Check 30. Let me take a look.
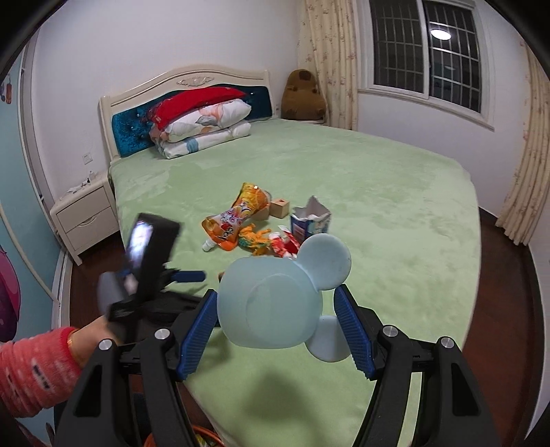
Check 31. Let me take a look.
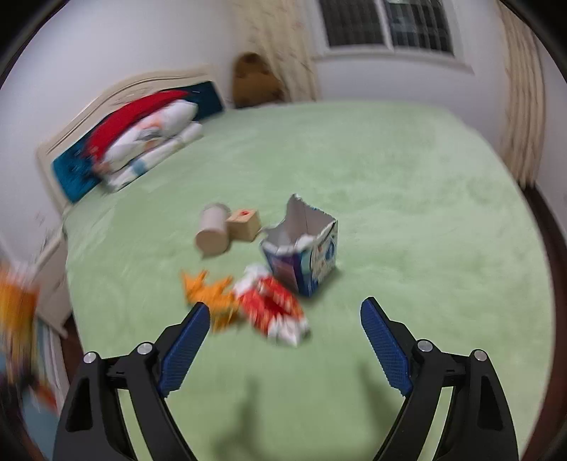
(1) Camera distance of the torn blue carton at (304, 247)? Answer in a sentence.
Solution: Its depth is about 17.8 cm.
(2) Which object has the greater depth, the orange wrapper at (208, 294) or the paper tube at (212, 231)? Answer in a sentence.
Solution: The paper tube is farther.
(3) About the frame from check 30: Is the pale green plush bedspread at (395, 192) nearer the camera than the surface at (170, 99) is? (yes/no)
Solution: yes
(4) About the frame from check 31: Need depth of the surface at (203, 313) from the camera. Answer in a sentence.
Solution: It's roughly 10.3 cm from the lens.
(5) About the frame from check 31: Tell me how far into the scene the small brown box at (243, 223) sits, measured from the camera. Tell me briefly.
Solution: 29.4 cm, roughly.
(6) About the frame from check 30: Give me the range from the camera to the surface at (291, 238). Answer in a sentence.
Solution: That's 37.5 cm.
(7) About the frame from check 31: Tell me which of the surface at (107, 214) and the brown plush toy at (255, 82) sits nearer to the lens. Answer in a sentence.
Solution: The nearer one is the surface at (107, 214).
